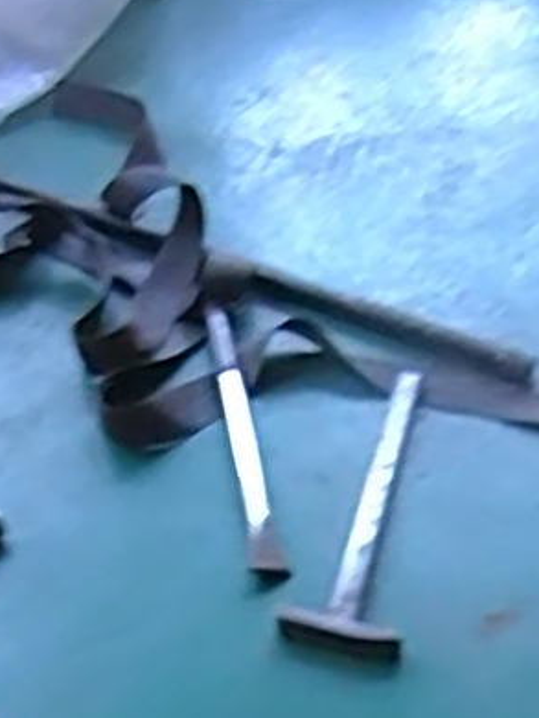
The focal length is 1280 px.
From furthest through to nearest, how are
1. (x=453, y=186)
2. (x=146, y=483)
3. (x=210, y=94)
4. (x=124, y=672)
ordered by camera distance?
(x=210, y=94)
(x=453, y=186)
(x=146, y=483)
(x=124, y=672)

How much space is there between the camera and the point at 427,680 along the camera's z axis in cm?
97.6

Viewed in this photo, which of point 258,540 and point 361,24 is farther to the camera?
point 361,24

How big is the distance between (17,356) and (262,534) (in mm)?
343

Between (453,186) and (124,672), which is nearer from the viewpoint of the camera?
(124,672)

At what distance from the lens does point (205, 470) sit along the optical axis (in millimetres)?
1124

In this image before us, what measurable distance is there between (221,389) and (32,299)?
28.0cm

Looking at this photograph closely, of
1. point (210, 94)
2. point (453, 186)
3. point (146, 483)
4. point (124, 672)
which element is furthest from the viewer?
point (210, 94)

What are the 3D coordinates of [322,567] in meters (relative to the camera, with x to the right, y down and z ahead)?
(0.043, 0.168, 1.044)

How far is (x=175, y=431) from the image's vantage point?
114.8 centimetres

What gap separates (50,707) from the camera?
998 mm

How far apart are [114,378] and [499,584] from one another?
39.4 cm

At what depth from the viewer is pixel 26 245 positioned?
139.2 cm

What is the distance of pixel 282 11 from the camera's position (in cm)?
188.5

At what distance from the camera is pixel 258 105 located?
63.78 inches

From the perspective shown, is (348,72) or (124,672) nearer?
(124,672)

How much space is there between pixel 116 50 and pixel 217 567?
0.985 metres

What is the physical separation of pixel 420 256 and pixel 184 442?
380 millimetres

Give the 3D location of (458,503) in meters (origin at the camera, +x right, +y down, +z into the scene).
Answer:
(0.161, 0.122, 1.101)

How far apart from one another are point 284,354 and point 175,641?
1.090 feet

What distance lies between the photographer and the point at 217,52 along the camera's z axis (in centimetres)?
178.9

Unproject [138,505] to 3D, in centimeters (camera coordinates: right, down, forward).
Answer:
(-11.4, 12.7, 111.4)

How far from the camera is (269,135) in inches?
62.03
